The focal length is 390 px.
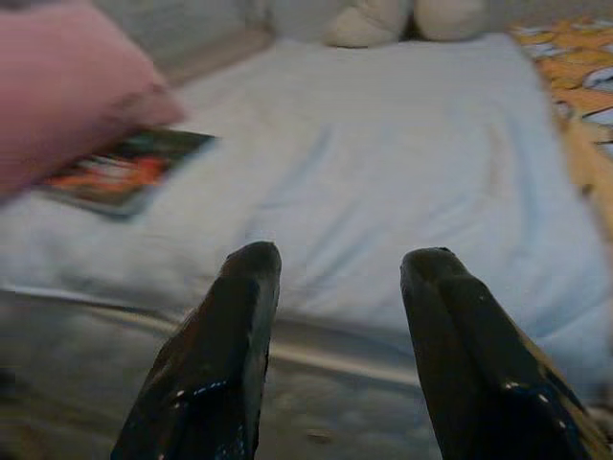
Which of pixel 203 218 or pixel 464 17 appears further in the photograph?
pixel 464 17

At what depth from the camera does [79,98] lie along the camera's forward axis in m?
0.545

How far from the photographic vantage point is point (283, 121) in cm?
63.3

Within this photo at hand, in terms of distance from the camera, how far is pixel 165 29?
37.55 inches

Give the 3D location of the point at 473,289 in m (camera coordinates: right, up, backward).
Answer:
(0.031, -0.011, -0.073)

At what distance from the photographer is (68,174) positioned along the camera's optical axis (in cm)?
50.4

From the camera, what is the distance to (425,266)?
8.7 cm

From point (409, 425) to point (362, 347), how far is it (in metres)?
0.095

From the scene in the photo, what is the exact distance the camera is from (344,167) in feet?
1.587

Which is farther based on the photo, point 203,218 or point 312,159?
point 312,159

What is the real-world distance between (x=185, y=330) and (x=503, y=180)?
1.431 feet

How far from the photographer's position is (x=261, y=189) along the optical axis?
45.2cm

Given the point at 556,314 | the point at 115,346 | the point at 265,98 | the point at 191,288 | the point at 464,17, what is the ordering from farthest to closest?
the point at 464,17, the point at 265,98, the point at 115,346, the point at 191,288, the point at 556,314

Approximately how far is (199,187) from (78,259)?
0.509 feet

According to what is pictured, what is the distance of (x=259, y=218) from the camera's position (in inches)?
16.12

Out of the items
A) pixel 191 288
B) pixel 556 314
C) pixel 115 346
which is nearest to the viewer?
pixel 556 314

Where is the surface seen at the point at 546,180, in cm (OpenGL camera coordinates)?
(25.6, 5.2, -41.8)

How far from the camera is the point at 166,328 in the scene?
41.5 centimetres

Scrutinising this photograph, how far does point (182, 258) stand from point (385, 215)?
0.212 m

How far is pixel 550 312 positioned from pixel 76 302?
47.4 cm

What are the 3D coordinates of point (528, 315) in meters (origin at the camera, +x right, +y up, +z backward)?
(0.177, -0.070, -0.313)

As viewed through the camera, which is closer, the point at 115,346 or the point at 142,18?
the point at 115,346

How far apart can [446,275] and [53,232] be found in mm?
493
